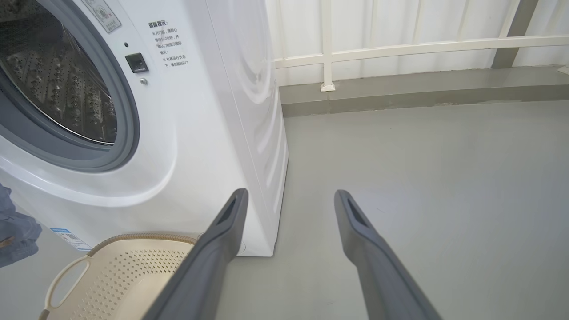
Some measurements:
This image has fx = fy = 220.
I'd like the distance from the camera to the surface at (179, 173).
about 35.1 cm
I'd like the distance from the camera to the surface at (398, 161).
about 71.7 cm
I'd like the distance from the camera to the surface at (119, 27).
about 23.6 cm
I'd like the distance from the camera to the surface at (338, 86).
about 110.5 cm
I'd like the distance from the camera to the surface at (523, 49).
about 92.1 cm
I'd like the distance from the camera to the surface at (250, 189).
about 37.0 cm
